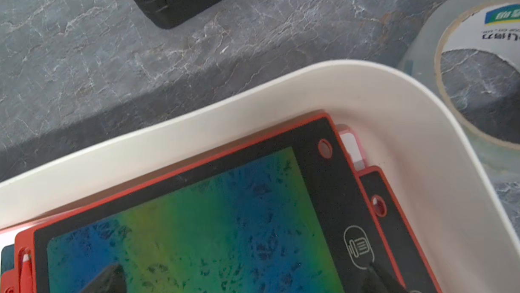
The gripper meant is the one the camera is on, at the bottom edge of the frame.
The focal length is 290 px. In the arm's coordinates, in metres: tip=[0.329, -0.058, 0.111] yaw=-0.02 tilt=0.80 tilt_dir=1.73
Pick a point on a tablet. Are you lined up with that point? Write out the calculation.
Tablet: pixel (244, 242)
Spot straight below the gripper: (270, 264)
Error right in the image ≈ -0.014 m
Error up in the image ≈ 0.011 m
Image right, in the arm's axes = (cos(yaw), sin(yaw)) = (cos(-0.02), sin(-0.02)) = (1.000, -0.020)
Image up, in the arm's axes = (-sin(yaw), cos(yaw)) = (0.020, 1.000)
Move = error right × image right + error up × image up = -0.014 × (1.000, -0.020) + 0.011 × (0.020, 1.000) = (-0.014, 0.011) m
Target = tip + move = (0.329, -0.058) + (-0.014, 0.011) = (0.315, -0.047) m
Length of the move = √((-0.014)² + 0.011²) = 0.018 m
Lined up (within 0.02 m)? 0.018 < 0.02, so yes
